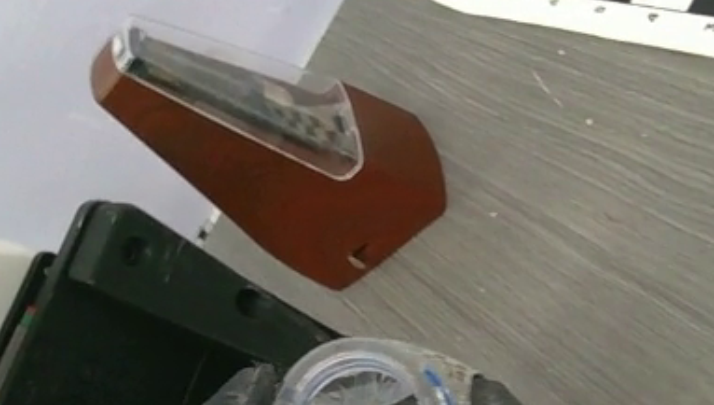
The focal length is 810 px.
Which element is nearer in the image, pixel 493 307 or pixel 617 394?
pixel 617 394

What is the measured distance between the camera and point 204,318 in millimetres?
202

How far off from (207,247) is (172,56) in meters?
0.281

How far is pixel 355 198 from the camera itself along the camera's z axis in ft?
1.554

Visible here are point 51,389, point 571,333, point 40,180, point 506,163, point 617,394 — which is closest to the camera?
point 51,389

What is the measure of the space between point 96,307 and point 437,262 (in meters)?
0.300

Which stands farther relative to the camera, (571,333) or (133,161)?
(133,161)

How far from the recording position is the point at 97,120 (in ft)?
2.223

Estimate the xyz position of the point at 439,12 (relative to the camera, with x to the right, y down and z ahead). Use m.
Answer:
(0.057, -0.129, 0.571)

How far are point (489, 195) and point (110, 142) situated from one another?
1.180ft

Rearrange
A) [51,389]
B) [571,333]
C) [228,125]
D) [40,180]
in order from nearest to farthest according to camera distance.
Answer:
1. [51,389]
2. [571,333]
3. [228,125]
4. [40,180]

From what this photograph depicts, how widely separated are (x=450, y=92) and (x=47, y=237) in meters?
0.374

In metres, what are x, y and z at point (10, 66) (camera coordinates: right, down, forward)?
(-0.261, -0.100, 0.631)

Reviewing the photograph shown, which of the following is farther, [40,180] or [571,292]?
[40,180]

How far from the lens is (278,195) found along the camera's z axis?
46.3 centimetres

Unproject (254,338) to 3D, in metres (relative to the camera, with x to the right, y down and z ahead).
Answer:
(-0.026, 0.035, 0.206)

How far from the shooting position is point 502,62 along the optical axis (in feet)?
1.664

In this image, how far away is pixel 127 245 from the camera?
0.201 metres

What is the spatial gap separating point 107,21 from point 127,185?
13.7 cm

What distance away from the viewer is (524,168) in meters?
0.459

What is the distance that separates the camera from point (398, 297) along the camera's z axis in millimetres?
492

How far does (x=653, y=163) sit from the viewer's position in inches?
15.72

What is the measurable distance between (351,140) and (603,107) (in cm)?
14.0
